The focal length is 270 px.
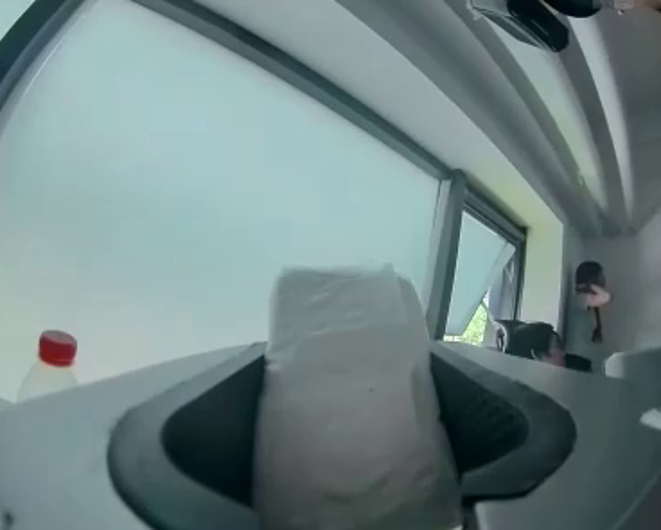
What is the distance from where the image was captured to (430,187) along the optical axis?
1205 mm

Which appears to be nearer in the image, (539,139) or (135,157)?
(135,157)

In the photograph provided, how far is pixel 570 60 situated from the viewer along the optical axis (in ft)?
2.12

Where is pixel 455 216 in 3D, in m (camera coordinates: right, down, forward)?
(0.598, -0.221, 1.204)

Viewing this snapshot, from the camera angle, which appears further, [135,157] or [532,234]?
[532,234]

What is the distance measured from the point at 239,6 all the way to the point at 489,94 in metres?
1.00

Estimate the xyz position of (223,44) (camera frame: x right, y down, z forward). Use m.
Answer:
(-0.354, -0.676, 0.653)

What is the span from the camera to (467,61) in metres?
0.76

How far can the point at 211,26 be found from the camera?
585 mm

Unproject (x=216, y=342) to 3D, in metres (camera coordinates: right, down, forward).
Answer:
(-0.325, 0.227, 0.758)

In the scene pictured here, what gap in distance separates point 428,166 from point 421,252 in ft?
1.31

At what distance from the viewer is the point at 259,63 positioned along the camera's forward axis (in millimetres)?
720

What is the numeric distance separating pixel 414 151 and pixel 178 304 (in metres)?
1.03

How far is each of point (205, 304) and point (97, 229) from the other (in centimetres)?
34.4

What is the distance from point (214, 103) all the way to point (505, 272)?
6.738 ft

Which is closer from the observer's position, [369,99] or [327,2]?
[327,2]

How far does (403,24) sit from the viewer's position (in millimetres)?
602

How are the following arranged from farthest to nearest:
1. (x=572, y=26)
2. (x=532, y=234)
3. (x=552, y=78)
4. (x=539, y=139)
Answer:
(x=532, y=234) > (x=539, y=139) > (x=552, y=78) > (x=572, y=26)

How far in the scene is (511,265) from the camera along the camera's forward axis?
1.77 meters

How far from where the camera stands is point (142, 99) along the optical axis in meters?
0.58

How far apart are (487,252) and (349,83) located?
4.626ft

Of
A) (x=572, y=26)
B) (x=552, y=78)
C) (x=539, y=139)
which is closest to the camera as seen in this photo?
(x=572, y=26)

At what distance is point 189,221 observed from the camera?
2.276 ft
